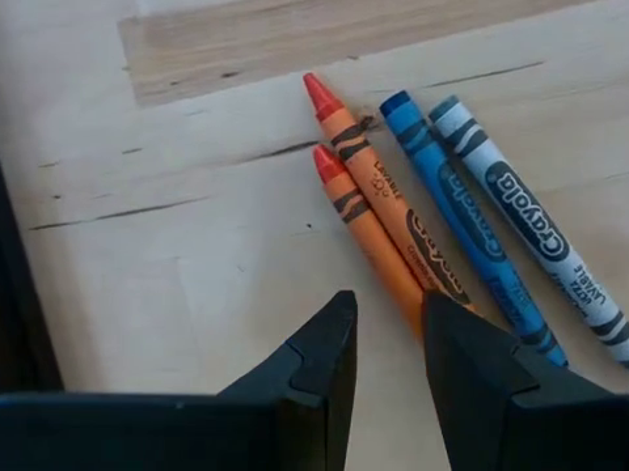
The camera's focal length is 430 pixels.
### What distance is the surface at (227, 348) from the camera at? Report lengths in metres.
0.129

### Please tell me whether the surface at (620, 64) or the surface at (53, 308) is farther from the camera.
surface at (53, 308)

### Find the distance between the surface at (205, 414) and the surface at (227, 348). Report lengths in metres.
0.098

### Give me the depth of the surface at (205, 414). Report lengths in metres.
0.035

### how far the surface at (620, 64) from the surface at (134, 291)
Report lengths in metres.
0.146

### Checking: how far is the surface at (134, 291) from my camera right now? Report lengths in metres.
0.134

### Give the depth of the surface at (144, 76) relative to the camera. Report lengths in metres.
0.124

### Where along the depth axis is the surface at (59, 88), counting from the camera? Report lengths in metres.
0.130

